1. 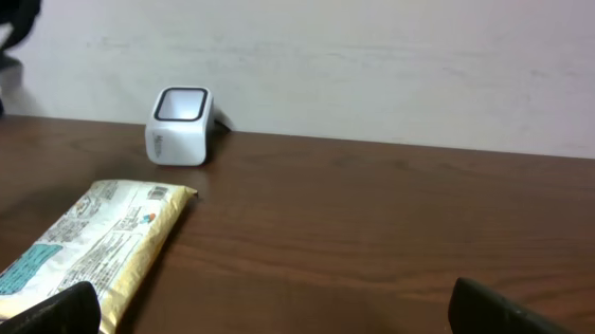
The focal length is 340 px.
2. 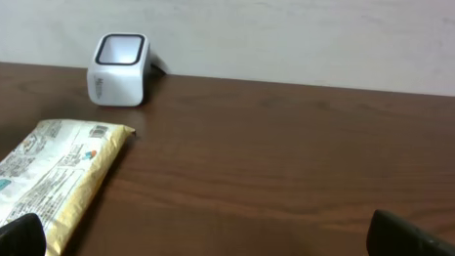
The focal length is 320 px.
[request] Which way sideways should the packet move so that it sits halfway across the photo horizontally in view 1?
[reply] right
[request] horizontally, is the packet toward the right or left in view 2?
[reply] left
